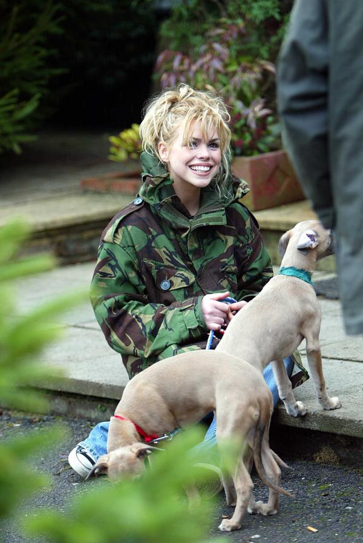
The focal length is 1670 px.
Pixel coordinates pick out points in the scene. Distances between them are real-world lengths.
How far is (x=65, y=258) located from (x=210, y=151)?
7510 millimetres

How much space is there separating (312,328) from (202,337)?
0.69m

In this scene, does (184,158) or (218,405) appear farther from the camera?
(184,158)

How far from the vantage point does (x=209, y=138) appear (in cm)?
753

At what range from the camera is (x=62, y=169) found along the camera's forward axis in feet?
64.3

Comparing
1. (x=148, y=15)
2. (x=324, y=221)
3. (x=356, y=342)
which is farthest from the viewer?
(x=148, y=15)

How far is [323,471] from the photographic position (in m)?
7.24

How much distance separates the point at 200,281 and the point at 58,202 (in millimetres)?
8549

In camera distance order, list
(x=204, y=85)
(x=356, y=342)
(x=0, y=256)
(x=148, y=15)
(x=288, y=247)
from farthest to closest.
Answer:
(x=148, y=15) → (x=204, y=85) → (x=356, y=342) → (x=288, y=247) → (x=0, y=256)

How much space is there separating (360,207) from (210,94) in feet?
13.9

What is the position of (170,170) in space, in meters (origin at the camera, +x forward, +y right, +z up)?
(7.69, -0.05, 0.47)

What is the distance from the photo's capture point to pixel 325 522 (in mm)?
6293

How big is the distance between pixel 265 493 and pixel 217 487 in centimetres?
34

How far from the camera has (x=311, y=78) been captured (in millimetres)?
4211

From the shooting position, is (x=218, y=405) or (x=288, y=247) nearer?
(x=218, y=405)

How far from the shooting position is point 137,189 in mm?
15906

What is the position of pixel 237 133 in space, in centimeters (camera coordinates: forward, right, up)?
(1467, 49, 121)

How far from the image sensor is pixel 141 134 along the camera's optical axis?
26.7 ft

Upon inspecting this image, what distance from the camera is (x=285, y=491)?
622 centimetres

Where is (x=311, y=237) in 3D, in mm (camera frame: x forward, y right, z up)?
(6867, 536, 139)

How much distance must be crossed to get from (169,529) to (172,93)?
5710mm

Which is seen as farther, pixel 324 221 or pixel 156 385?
pixel 156 385

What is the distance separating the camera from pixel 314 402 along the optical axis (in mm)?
7402
